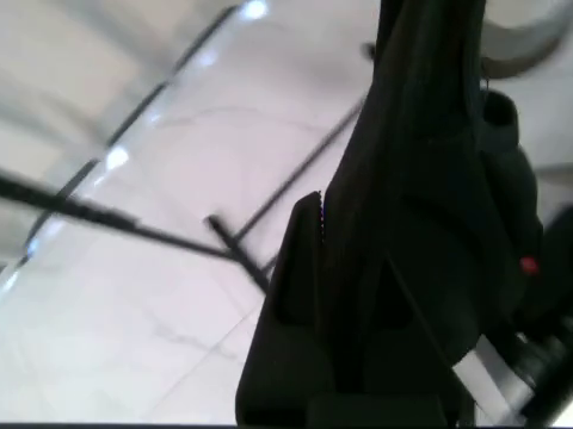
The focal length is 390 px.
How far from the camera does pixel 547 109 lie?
3.103 ft

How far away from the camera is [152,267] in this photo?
51.61 inches

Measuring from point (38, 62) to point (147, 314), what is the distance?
0.875 metres

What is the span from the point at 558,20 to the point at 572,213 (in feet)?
1.337

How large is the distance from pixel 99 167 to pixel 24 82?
1.271 ft

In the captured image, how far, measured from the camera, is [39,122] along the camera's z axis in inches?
52.04

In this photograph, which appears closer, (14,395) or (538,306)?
(538,306)

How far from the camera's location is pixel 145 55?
1354 millimetres

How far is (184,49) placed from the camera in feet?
4.816

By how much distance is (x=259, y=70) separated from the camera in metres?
1.358

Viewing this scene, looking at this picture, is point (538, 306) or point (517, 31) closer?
point (538, 306)

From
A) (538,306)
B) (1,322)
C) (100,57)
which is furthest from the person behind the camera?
(1,322)

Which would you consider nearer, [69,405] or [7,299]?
[69,405]

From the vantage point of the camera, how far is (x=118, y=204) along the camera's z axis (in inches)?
57.41

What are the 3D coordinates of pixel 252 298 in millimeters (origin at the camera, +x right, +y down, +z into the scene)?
(-98, 248, 1140)

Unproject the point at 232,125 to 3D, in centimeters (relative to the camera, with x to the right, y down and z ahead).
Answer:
(-18.5, -30.5, 134.2)

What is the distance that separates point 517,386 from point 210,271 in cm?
86.0

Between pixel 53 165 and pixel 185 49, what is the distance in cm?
67.0

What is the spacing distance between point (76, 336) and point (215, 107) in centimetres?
94.1

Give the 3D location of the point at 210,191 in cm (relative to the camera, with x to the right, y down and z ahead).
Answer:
(-25.2, -7.7, 130.5)

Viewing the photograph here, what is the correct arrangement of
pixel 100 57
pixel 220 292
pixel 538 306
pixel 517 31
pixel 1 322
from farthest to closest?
pixel 1 322 > pixel 100 57 > pixel 220 292 > pixel 517 31 > pixel 538 306

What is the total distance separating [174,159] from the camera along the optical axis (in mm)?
1405

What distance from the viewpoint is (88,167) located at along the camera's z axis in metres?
1.537
